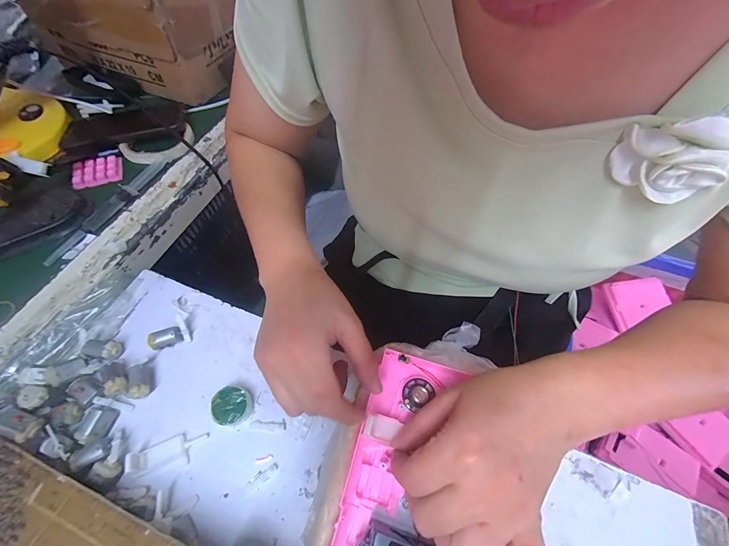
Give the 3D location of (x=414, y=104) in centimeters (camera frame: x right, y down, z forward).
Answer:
(3.2, -10.9, 20.0)

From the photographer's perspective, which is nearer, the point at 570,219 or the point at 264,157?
the point at 570,219

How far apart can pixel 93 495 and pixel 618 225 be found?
1.364 feet

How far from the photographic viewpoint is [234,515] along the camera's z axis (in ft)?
0.811

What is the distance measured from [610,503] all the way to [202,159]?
0.580m

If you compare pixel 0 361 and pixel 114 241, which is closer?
pixel 0 361

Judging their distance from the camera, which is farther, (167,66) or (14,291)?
(167,66)

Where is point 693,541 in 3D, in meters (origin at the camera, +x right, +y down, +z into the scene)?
(0.266, 0.217, 0.250)

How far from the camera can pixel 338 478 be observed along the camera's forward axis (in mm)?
230

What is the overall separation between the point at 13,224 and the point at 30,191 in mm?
69

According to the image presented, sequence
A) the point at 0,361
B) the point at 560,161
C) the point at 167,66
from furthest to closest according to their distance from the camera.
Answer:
the point at 167,66, the point at 0,361, the point at 560,161

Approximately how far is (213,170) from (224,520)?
0.408 meters

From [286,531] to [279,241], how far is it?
0.235 meters

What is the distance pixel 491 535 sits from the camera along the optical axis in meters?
0.175

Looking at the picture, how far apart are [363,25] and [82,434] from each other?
0.376m

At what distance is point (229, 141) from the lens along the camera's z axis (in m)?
0.354

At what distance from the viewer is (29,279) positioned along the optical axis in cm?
33.9

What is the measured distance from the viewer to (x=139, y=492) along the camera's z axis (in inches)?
9.81

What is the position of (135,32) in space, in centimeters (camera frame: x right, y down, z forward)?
(-32.6, -34.3, 44.1)

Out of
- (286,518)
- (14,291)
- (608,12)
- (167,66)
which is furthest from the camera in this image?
(167,66)

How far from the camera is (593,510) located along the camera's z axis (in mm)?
259

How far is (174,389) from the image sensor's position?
294 millimetres

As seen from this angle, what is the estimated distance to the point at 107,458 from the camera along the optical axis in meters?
0.249
